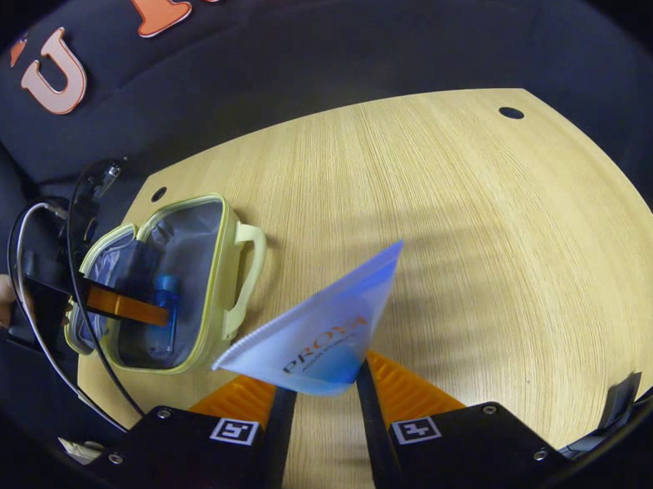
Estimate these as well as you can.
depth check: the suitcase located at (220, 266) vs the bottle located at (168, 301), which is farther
The bottle, I'd say.

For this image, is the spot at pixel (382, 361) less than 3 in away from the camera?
no

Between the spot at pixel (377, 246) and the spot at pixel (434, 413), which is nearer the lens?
The spot at pixel (434, 413) is nearer.

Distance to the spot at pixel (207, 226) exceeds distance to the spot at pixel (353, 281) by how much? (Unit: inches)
Something like 12.7 in.

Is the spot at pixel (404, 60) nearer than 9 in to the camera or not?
no

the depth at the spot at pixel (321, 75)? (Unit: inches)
Looks like 17.0 in.

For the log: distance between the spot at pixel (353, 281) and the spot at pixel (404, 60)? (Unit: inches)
It's about 21.4 in.

